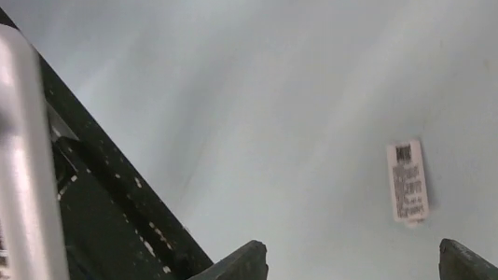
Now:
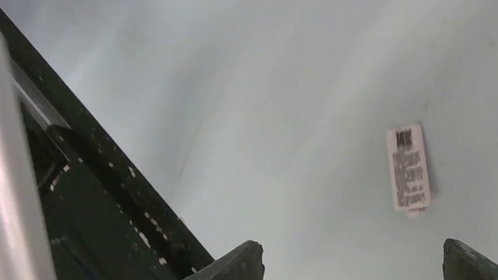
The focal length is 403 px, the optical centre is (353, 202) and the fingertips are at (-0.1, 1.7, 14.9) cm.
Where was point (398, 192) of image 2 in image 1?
[397, 204]
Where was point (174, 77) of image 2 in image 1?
[183, 91]
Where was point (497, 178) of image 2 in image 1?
[492, 191]
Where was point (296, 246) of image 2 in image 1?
[298, 254]
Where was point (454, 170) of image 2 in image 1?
[451, 183]
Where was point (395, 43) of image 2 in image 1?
[396, 64]
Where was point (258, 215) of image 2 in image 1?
[262, 224]
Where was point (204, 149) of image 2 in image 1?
[211, 161]
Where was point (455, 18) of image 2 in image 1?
[452, 41]
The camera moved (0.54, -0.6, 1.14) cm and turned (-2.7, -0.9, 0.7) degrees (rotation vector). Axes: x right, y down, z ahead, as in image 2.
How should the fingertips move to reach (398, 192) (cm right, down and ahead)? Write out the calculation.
In image 1: (397, 204)
Lens distortion: small
Without the rotation = (397, 204) rotated by (2.7, 0.9, -0.7) degrees = (403, 184)
Parallax in y = 184 - 192 = -8 px, too small to triangulate
Depth ≈ 26.6 cm
Right of the camera = (x - centre x) * depth / focal length = (398 - 353) * 26.6 / 403 = 3.0 cm
Down from the camera = (y - centre y) * depth / focal length = (192 - 202) * 26.6 / 403 = -0.7 cm
Offset = (right, down, depth) - fingertips = (3.0, -0.7, 26.6) - (-0.1, 1.7, 14.9) = (3.1, -2.4, 11.7) cm
Between the fingers? no
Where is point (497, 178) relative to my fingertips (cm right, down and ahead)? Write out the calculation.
In image 1: (492, 191)
Lens distortion: small
Without the rotation = (492, 191) rotated by (2.7, 0.9, -0.7) degrees = (499, 170)
Parallax in y = 170 - 178 = -8 px, too small to triangulate
Depth ≈ 25.0 cm
Right of the camera = (x - centre x) * depth / focal length = (497 - 353) * 25.0 / 403 = 8.9 cm
Down from the camera = (y - centre y) * depth / focal length = (178 - 202) * 25.0 / 403 = -1.5 cm
Offset = (right, down, depth) - fingertips = (8.9, -1.5, 25.0) - (-0.1, 1.7, 14.9) = (9.0, -3.2, 10.1) cm
Between the fingers? no
